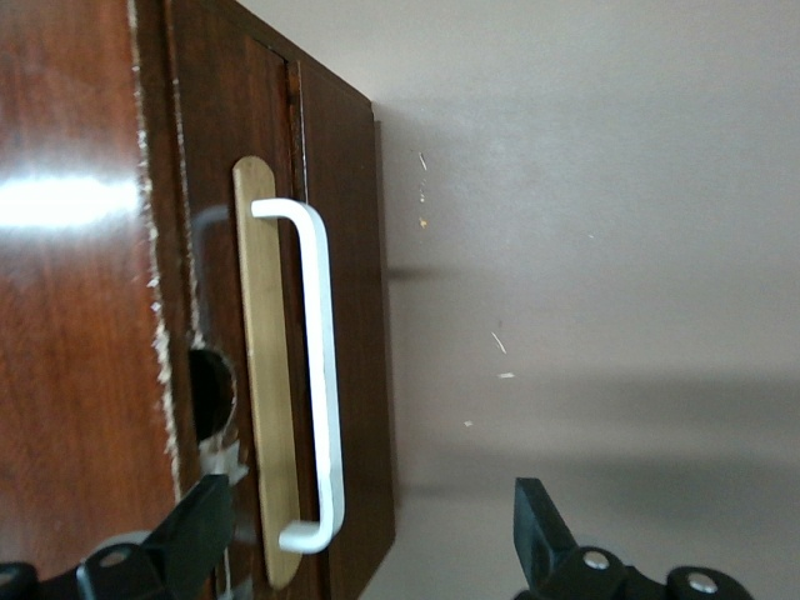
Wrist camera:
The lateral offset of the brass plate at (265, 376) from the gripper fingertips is 5.4 cm to the left.
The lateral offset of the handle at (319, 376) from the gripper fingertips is 2.7 cm to the left.
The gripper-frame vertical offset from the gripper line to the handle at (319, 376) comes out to 2.6 cm up.
